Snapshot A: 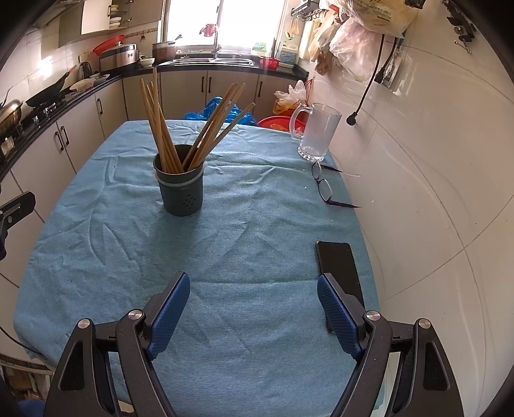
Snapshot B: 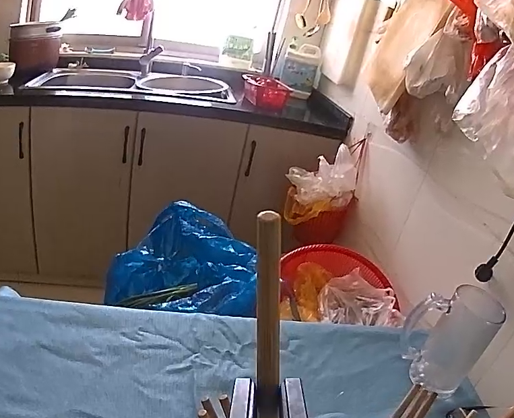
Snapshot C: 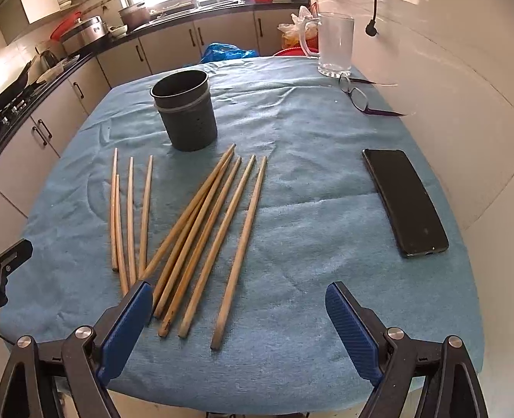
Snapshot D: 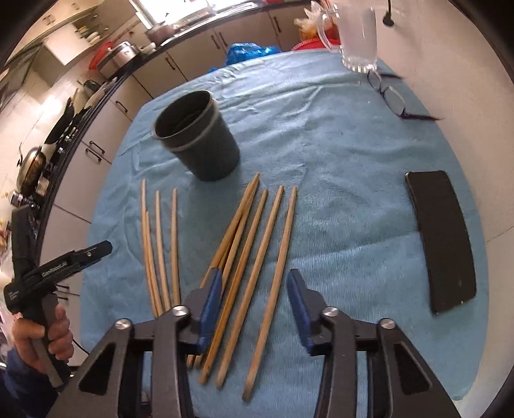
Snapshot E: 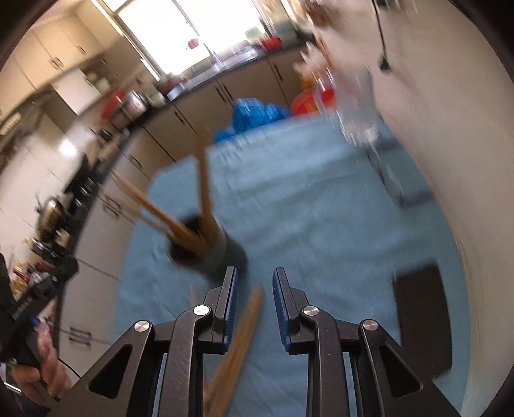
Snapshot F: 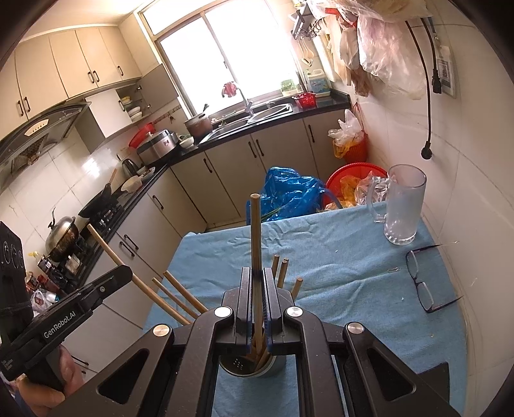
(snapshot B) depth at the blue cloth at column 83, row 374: 0.415 meters
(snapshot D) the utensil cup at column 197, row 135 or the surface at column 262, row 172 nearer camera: the utensil cup at column 197, row 135
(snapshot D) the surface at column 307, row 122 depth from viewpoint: 0.252 meters
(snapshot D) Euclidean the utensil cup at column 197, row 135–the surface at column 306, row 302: 0.182 meters
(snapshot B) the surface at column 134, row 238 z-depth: 1.479 meters
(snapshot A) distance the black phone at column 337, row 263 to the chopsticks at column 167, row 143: 0.345 meters
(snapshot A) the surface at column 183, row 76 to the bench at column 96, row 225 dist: 1.342 meters
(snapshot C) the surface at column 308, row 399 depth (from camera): 0.146 meters
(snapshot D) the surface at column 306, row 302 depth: 0.086 meters
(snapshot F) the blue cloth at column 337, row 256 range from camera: 0.382 meters
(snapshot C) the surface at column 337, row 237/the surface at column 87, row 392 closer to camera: the surface at column 87, row 392
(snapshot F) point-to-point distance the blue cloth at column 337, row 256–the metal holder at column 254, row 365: 0.271 meters
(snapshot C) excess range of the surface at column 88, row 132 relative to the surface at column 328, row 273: 0.203 meters
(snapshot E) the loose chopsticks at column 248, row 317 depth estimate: 0.255 meters
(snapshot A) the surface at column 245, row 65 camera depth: 1.079 meters
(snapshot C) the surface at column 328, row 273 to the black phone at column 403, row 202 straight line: 0.134 meters
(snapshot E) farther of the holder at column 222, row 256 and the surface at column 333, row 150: the surface at column 333, row 150
